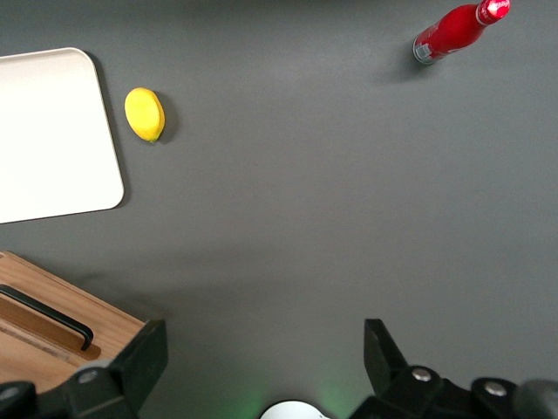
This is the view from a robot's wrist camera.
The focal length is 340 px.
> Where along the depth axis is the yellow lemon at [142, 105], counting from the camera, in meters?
Roughly 0.535 m.
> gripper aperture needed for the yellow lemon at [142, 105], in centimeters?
Roughly 5.9 cm.
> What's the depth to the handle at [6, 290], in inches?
Roughly 19.9 in.
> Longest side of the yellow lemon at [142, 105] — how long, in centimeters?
Roughly 8.4 cm.
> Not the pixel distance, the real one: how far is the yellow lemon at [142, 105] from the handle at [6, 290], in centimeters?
Roughly 35.0 cm.
